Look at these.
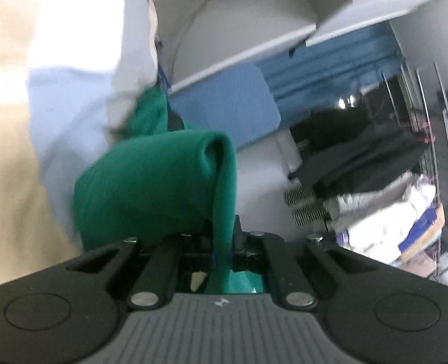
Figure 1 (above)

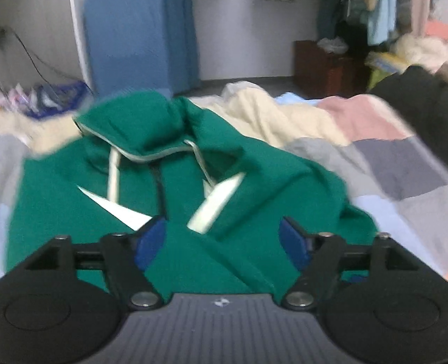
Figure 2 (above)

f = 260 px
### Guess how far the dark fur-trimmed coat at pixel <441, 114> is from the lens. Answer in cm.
43.9

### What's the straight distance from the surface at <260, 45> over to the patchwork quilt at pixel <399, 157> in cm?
180.4

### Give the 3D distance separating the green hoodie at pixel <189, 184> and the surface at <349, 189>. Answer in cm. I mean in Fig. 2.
26.2

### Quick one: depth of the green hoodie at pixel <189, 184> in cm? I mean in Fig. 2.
42.9

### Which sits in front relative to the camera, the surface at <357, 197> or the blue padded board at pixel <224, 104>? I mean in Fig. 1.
blue padded board at pixel <224, 104>

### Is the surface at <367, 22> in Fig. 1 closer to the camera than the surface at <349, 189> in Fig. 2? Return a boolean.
false

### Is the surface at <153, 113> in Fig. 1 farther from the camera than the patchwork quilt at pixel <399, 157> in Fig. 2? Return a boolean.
false

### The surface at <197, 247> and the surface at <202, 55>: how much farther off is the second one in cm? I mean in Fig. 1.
100.7

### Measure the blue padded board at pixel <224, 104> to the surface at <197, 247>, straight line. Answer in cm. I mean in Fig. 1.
116.1

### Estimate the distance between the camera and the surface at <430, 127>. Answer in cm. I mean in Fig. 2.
47.2

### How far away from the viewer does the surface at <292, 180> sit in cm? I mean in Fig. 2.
33.7

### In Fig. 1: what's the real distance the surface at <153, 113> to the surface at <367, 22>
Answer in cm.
170.0

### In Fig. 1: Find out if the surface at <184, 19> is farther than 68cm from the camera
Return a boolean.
true

